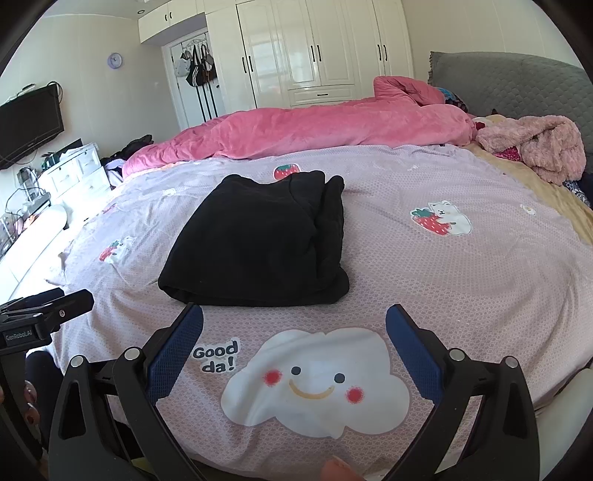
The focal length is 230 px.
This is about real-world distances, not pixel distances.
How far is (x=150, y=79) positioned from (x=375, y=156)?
3.403m

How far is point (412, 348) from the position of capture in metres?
0.077

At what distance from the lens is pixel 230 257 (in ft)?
0.715

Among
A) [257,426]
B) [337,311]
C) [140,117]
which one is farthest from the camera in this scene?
[140,117]

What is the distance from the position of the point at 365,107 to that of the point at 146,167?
3.127 feet

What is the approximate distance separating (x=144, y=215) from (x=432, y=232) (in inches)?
22.64

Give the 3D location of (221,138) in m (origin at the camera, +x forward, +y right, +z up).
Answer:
(0.696, -0.252, 0.360)

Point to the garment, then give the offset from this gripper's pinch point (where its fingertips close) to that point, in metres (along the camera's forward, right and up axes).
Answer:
[259, 241], offset (0.093, -0.035, 0.039)

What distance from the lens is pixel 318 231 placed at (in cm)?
23.3

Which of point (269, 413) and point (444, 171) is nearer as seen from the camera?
point (269, 413)

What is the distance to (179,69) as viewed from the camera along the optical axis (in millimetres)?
2331

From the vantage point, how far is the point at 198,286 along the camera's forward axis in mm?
213

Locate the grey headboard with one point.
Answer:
(519,81)

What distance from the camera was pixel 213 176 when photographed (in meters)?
0.558

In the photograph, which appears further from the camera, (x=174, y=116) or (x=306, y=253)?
(x=174, y=116)

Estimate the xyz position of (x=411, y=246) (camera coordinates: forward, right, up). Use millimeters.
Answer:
(248, 140, -3)

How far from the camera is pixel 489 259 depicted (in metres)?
0.203

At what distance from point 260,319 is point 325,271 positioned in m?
0.077

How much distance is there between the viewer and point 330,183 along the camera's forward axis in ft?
1.031
